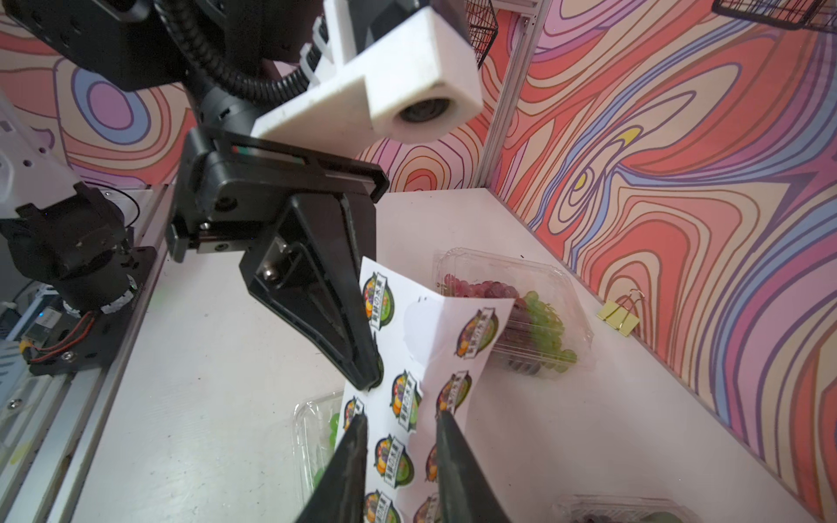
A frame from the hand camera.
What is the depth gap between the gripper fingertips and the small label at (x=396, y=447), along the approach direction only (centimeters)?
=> About 1.5 cm.
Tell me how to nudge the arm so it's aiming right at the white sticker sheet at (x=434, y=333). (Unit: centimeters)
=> Right 1.0 cm, up 1.7 cm.
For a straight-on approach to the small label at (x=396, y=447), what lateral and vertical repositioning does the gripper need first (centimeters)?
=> Left 0.4 cm, down 3.4 cm.
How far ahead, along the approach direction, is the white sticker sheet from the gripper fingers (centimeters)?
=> About 2.3 cm.
